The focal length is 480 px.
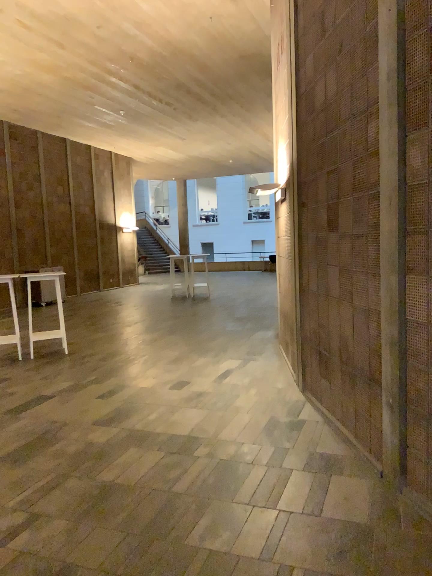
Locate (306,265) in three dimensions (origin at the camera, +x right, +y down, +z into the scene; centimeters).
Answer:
(83, -19, 450)

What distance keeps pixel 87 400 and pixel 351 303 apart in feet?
9.03

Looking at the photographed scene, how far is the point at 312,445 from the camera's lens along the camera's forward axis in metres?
3.57

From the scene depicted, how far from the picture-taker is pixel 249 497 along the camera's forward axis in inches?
114

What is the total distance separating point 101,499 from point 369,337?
77.7 inches

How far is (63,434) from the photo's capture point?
392cm

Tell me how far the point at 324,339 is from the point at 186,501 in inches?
71.5

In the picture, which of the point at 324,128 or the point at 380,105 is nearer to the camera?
the point at 380,105

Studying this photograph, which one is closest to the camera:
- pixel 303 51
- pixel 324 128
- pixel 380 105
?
pixel 380 105

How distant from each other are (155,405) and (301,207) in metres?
2.31

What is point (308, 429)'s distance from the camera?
12.7 feet

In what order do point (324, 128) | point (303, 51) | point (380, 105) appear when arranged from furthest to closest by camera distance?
point (303, 51)
point (324, 128)
point (380, 105)

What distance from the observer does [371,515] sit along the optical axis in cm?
265

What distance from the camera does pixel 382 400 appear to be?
9.63 feet

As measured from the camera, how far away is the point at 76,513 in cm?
278

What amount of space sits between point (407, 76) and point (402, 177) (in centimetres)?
53

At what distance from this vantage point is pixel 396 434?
112 inches

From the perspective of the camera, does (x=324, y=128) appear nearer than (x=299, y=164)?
Yes

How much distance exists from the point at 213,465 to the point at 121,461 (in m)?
0.66

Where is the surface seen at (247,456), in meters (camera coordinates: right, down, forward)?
(0.22, 1.22, 3.43)

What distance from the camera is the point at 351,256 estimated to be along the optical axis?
11.1 feet

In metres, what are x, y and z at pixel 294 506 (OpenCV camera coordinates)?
(0.45, 1.27, 2.78)
